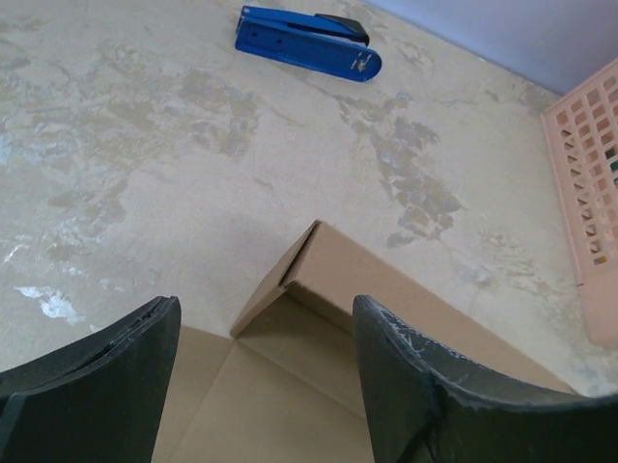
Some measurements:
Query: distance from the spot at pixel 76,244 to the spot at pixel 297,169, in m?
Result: 0.187
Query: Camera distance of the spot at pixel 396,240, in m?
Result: 0.380
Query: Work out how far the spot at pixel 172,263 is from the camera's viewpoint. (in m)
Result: 0.284
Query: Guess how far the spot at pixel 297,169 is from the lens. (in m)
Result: 0.367
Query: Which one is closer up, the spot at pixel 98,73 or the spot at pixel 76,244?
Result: spot at pixel 76,244
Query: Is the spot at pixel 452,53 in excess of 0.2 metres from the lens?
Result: yes
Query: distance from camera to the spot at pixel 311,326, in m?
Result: 0.309
